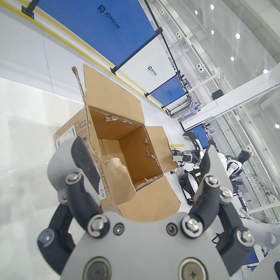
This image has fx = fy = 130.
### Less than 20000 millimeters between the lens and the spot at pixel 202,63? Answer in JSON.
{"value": true}

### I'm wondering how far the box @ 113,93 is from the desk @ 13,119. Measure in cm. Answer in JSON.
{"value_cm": 27.8}

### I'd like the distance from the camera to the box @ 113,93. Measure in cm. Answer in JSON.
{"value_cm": 42.5}

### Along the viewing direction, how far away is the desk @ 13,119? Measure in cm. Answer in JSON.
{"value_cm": 31.2}

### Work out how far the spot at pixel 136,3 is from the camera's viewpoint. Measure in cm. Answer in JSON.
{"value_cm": 159.7}

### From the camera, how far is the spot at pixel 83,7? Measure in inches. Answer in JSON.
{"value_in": 58.5}

